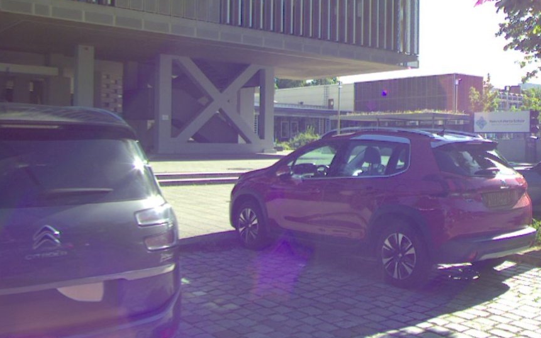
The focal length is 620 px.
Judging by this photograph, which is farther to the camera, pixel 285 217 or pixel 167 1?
pixel 167 1

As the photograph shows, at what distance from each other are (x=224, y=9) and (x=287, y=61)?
792cm

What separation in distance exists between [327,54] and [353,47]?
1.28 meters

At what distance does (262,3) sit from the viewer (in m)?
25.5

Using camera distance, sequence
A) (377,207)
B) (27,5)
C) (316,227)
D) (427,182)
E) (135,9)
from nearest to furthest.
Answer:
1. (427,182)
2. (377,207)
3. (316,227)
4. (27,5)
5. (135,9)

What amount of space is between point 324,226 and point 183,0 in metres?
18.3

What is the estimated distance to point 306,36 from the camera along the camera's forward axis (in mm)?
27175

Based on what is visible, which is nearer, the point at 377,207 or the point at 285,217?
the point at 377,207

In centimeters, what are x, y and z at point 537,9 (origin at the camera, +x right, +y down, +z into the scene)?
(366, -210, 815)

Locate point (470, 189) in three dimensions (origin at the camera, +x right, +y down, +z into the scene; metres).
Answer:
(1.98, 0.19, 5.99)

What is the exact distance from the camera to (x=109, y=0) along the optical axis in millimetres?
22698

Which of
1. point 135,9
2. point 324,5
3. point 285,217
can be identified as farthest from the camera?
point 324,5

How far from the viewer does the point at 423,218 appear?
19.6ft

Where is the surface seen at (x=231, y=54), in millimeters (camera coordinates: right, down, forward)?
(-1764, -5246, 29714)

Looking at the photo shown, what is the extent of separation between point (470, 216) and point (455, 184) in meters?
0.32

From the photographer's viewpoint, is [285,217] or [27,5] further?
[27,5]

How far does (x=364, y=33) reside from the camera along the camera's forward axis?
2952 centimetres

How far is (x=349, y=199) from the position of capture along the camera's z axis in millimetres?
6696

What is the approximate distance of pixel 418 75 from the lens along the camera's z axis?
231ft

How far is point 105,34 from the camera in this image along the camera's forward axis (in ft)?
81.9

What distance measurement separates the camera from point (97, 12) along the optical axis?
21.8 meters

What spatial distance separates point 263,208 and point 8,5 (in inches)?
609

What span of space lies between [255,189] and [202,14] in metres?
17.3
